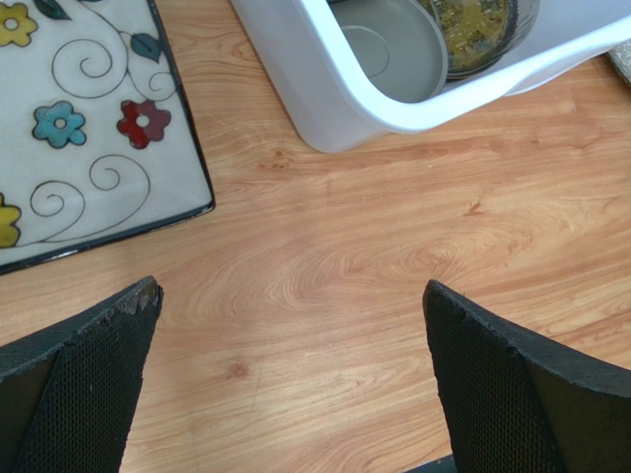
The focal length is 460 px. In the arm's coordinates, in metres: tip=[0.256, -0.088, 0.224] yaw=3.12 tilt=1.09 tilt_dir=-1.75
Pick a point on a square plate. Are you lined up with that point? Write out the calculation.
Square plate: at (13, 121)
Spot straight below the gripper: (212, 309)
Gap right in the image ≈ -0.148 m
Gap up in the image ≈ 0.128 m
Image right, in the arm's axes = (cos(yaw), sin(yaw)) = (cos(3.12), sin(3.12)) = (-1.000, 0.022)
Image up, in the arm's axes = (-sin(yaw), cos(yaw)) = (-0.022, -1.000)
Move = gap right × image right + gap up × image up = -0.148 × (-1.000, 0.022) + 0.128 × (-0.022, -1.000) = (0.145, -0.131) m
New position = tip + move = (0.256, -0.088) + (0.145, -0.131) = (0.401, -0.219) m
Length of the move = √(0.145² + (-0.131)²) = 0.195 m
Lined up (within 0.02 m)? 0.195 ≥ 0.02, so no
